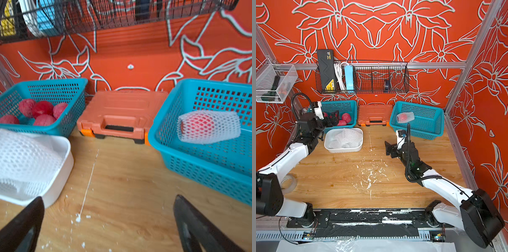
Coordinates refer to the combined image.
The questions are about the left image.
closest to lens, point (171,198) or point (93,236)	point (93,236)
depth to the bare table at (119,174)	350mm
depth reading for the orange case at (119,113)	423mm
